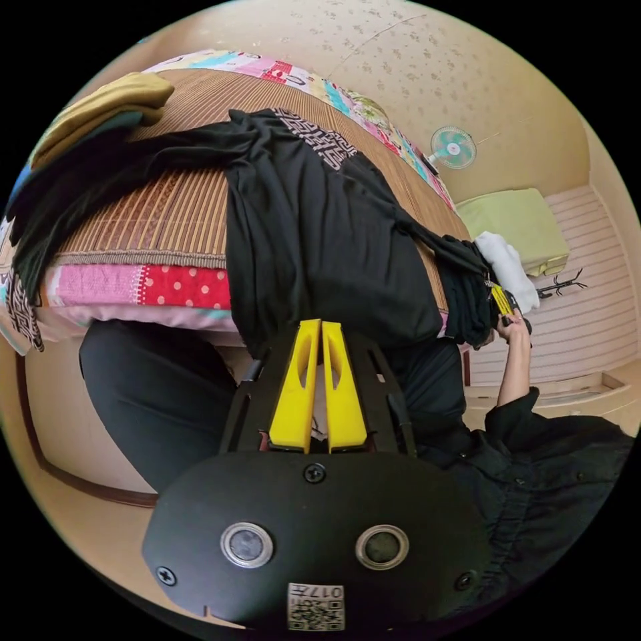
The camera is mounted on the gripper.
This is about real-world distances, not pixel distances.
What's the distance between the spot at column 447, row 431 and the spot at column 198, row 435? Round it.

20 inches

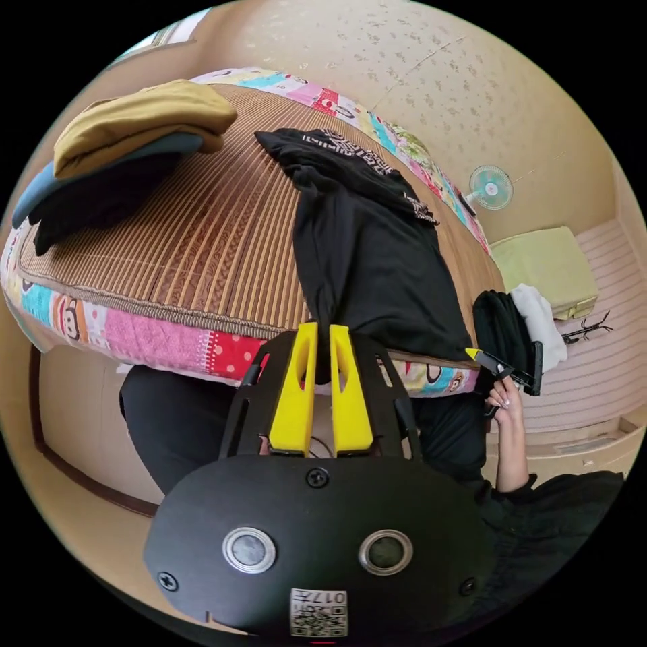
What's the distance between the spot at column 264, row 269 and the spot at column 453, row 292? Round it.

20 inches

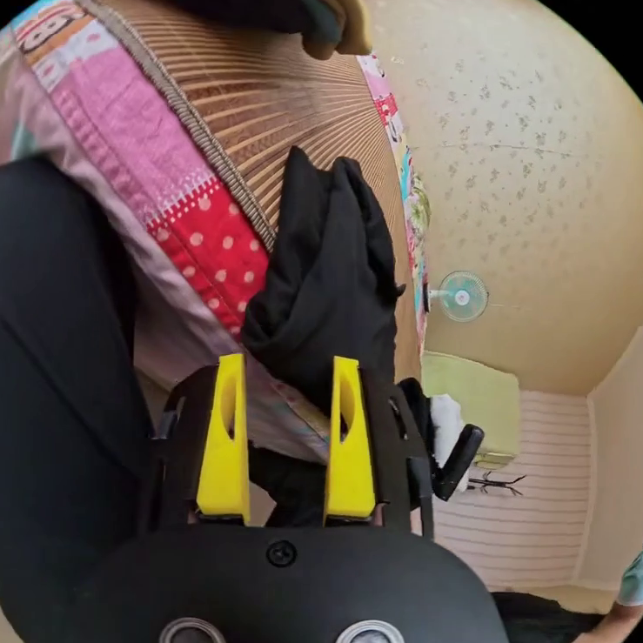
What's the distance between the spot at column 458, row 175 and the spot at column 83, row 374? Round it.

85 inches

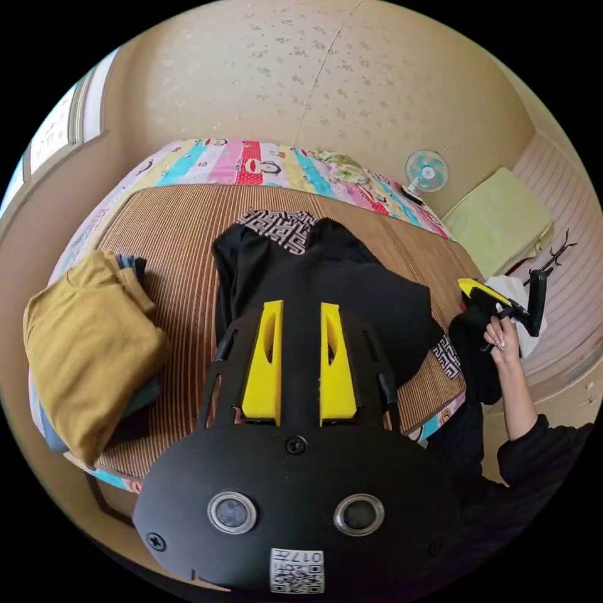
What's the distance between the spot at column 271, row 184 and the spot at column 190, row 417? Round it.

35 inches

